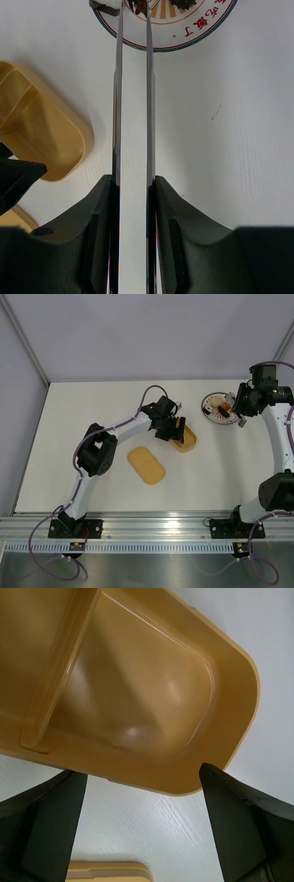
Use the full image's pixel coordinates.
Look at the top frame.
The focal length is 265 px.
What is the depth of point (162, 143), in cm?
38.3
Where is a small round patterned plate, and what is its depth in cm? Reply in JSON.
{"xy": [201, 29], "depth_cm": 32.7}
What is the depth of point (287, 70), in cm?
33.3
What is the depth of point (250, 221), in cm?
38.4
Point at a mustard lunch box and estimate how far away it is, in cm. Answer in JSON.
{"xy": [29, 126], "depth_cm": 41.4}
